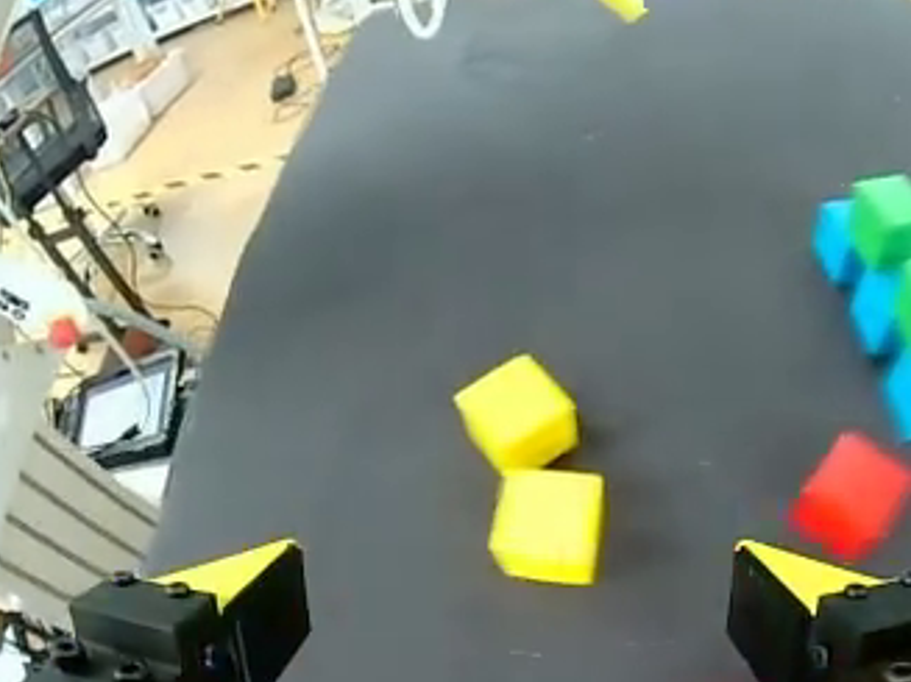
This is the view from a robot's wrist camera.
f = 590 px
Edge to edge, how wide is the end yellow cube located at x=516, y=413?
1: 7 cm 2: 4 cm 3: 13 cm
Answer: 2
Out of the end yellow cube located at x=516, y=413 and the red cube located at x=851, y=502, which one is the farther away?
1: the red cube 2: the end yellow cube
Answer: 2
